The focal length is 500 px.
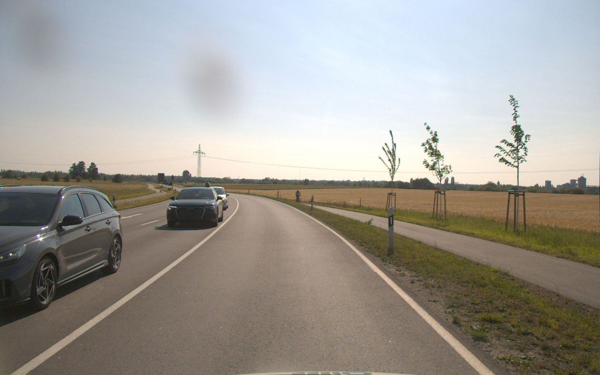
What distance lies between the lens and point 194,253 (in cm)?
1141

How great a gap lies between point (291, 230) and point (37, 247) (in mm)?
11760

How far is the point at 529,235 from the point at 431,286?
13275mm

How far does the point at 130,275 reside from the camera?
8527 millimetres

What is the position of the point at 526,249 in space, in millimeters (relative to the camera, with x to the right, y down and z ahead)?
(6683, 1864, 15196)

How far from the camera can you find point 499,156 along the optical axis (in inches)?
866

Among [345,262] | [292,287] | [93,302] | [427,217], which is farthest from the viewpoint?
[427,217]

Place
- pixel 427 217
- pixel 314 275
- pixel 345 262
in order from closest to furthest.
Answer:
pixel 314 275
pixel 345 262
pixel 427 217

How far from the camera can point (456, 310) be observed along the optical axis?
6325 mm

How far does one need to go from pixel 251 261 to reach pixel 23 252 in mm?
4915

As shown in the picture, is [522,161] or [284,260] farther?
[522,161]

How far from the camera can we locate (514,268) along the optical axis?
10.9 m

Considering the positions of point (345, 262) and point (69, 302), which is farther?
point (345, 262)

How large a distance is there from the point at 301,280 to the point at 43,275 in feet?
12.5

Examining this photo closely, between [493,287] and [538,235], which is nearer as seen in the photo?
[493,287]

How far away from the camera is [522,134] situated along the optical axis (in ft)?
71.6

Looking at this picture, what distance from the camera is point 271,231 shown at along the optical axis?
56.4 ft

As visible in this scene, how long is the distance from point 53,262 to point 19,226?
2.13ft

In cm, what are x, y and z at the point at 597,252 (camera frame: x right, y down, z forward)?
(833, 185, 1437)

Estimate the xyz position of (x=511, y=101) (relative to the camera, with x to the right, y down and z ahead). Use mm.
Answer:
(8771, -3371, 21410)

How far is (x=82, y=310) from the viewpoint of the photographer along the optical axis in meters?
6.15

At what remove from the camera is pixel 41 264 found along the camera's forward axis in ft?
20.0

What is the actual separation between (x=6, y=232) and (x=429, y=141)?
27960 millimetres
